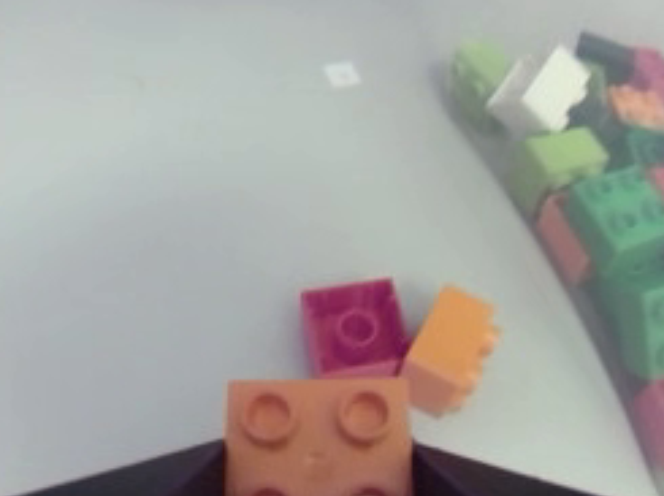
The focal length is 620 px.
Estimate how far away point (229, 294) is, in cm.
23.0
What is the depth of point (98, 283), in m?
0.230
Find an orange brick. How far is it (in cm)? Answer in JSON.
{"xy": [318, 467], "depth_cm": 9.4}
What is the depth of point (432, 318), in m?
0.191
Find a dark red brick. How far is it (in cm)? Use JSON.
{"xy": [353, 326], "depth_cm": 20.4}
